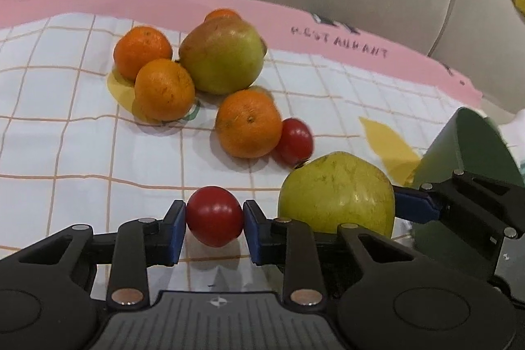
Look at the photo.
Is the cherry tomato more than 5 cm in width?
No.
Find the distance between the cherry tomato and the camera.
It's about 13.6 cm away.
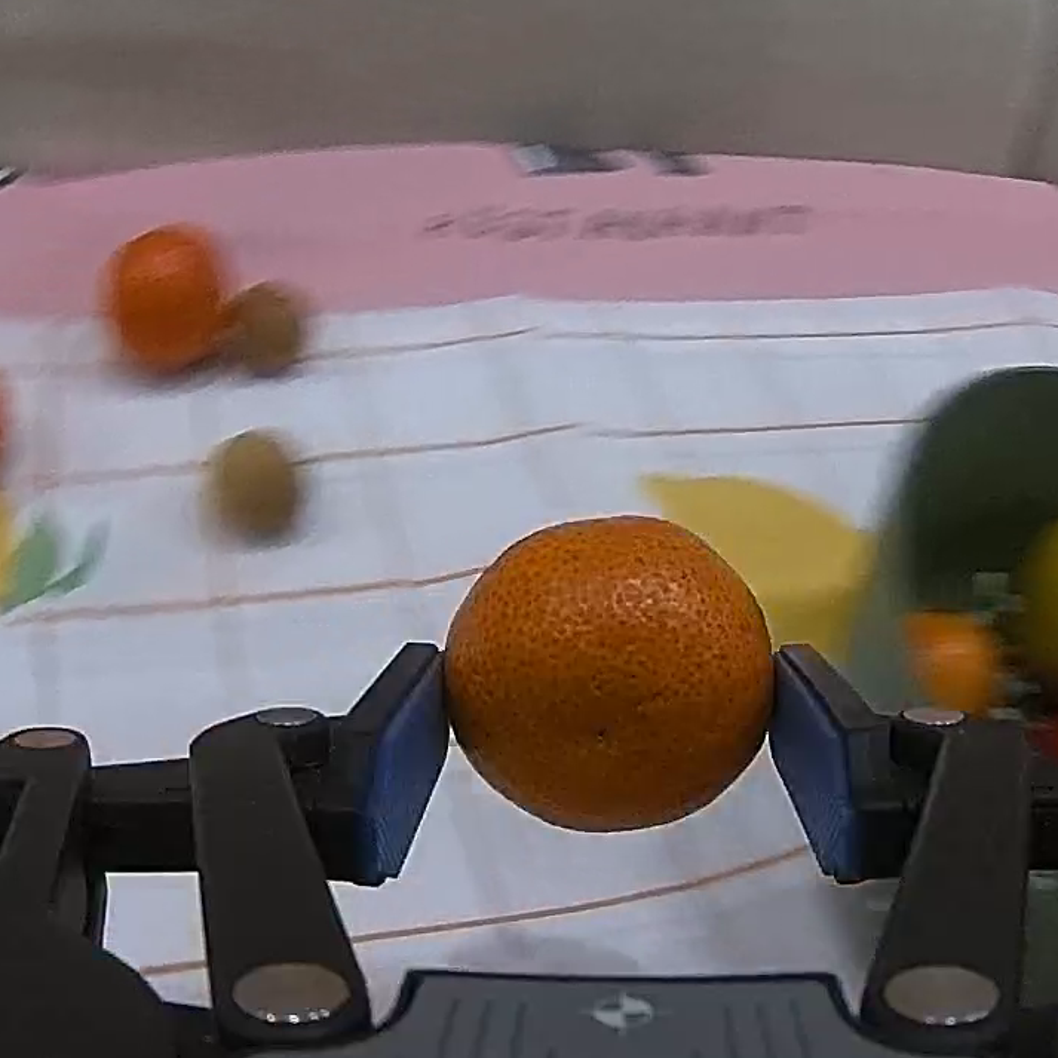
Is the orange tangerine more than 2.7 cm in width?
Yes.
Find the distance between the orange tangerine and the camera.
It's about 13.1 cm away.
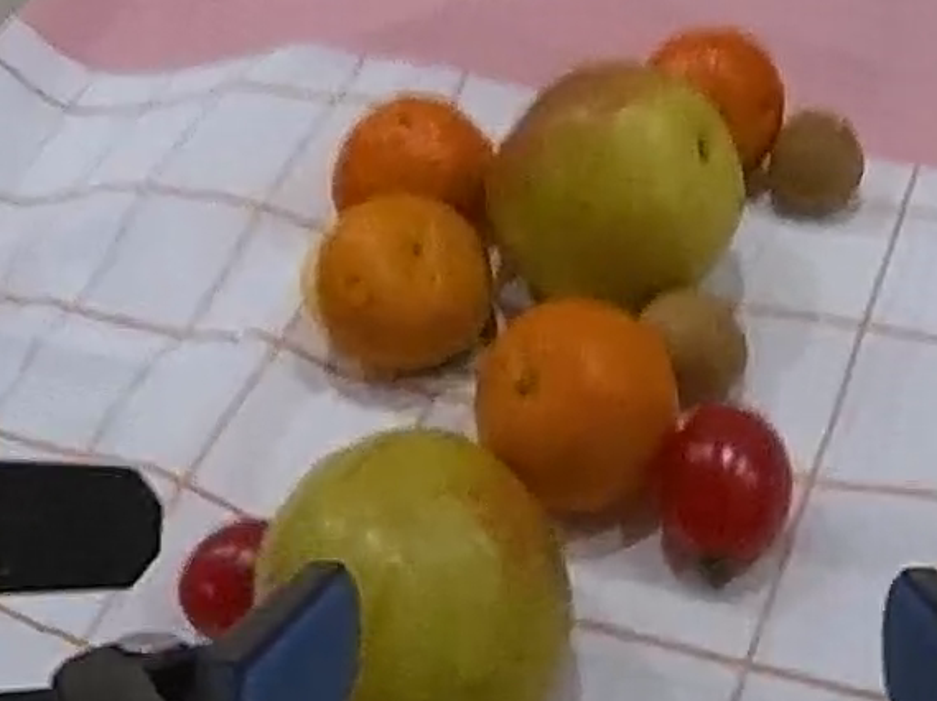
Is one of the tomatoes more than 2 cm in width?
Yes.
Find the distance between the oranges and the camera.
It's about 30.3 cm away.
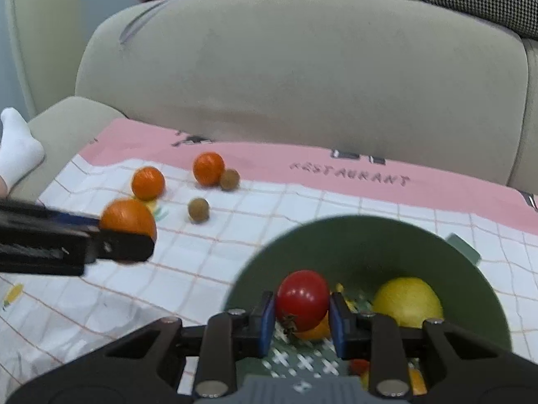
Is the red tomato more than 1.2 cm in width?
Yes.
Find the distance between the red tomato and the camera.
It's about 13.7 cm away.
